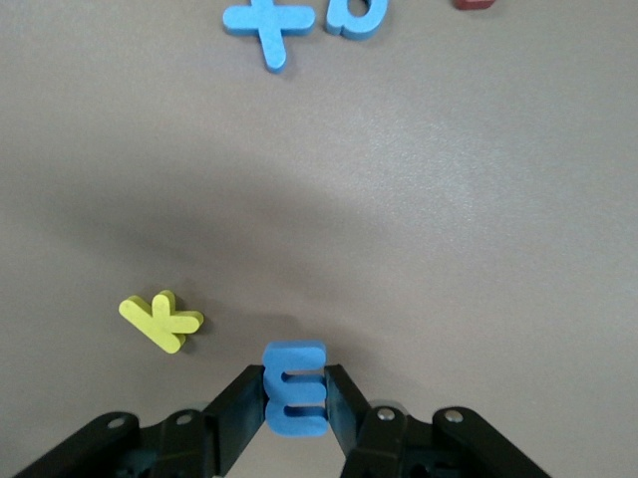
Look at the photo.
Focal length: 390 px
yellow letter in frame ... yes
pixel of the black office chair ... no black office chair in view
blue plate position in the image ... blue plate not found
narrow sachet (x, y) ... narrow sachet not visible
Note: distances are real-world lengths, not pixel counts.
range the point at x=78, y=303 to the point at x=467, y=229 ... 18.4 cm
